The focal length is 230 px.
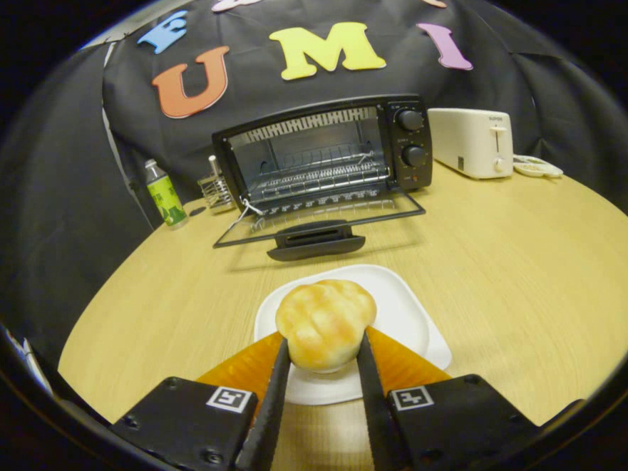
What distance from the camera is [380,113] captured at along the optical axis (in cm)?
28.4

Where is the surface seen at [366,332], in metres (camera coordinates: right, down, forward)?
(0.032, 0.068, 0.129)

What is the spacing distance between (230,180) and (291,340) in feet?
1.035

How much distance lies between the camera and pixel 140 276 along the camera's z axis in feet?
1.132

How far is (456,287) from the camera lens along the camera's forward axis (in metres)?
0.173

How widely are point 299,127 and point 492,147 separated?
339mm

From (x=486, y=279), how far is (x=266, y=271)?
0.780 feet

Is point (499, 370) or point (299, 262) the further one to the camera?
point (299, 262)

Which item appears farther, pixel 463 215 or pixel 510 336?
pixel 463 215

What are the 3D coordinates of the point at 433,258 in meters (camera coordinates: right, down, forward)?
(0.122, 0.026, 0.216)

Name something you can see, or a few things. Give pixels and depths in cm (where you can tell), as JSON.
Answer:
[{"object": "green-labelled bottle", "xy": [165, 194], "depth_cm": 47.0}, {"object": "white plate", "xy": [411, 316], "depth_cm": 16.1}, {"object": "small wire holder", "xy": [214, 187]}, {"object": "small white dish", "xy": [536, 168]}, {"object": "white pop-up toaster", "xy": [472, 143], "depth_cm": 31.4}, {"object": "golden bread bun", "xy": [326, 323], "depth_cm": 12.3}]

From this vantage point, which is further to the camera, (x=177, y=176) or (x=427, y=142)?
(x=177, y=176)

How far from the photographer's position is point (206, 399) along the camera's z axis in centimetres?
5.5

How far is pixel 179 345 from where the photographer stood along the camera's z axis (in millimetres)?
185

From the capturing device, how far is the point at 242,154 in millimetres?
371

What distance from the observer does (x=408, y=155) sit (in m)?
0.301

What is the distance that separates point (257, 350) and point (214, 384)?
0.039 meters

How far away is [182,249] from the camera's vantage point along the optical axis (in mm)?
396
